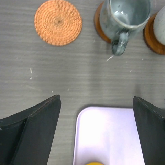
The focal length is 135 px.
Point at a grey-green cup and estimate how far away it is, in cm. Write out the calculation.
Pixel: (126, 15)
Opposite edges: (101, 28), (143, 28)
Size in the image = 143 − 101 = 42 px
Physical size ≈ 8.2 cm
Depth = focal length × physical size / size in the image = 135 × 8.2 / 42 = 26.4 cm
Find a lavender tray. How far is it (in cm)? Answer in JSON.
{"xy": [108, 132], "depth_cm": 32.7}
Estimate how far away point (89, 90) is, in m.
0.32
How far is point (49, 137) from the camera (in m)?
0.12
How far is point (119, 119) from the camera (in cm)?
33.0
